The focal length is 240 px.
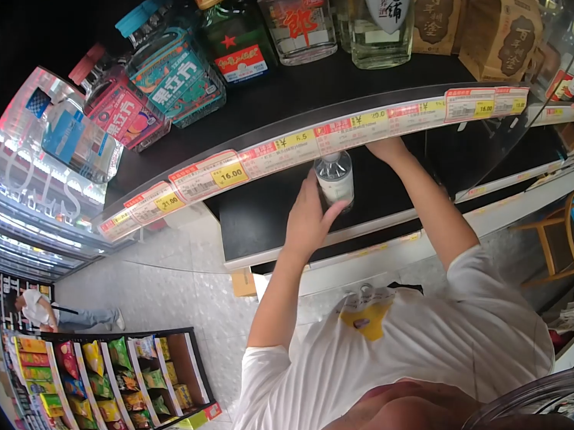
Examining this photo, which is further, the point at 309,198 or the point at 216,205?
the point at 216,205

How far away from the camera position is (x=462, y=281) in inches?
11.29

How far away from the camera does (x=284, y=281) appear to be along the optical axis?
0.415 m

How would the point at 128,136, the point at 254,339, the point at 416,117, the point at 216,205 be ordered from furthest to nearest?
1. the point at 216,205
2. the point at 254,339
3. the point at 128,136
4. the point at 416,117

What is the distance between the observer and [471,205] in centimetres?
65.7

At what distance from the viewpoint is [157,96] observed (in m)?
0.185

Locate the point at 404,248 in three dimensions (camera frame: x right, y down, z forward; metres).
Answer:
(0.400, 0.113, 0.726)

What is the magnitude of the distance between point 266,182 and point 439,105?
0.472 metres

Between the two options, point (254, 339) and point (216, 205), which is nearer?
point (254, 339)

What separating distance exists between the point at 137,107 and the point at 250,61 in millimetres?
130

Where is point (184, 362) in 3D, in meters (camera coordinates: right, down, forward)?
(-0.938, 1.259, 1.606)

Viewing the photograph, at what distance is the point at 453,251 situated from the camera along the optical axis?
1.141ft

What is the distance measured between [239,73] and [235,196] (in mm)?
417

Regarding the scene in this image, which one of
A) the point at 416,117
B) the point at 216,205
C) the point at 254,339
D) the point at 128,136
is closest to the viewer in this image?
the point at 416,117

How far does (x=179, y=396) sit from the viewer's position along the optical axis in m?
1.419

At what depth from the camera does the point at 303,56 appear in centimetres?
21.5

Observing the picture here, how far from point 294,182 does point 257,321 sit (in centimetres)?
33.2

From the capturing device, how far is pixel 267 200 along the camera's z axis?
0.585 m

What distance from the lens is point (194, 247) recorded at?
2185 millimetres

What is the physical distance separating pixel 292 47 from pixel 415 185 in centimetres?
31.9

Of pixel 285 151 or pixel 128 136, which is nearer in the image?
pixel 285 151

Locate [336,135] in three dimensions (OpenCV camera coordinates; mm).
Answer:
(39, -65, 180)

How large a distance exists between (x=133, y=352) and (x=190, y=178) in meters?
1.652
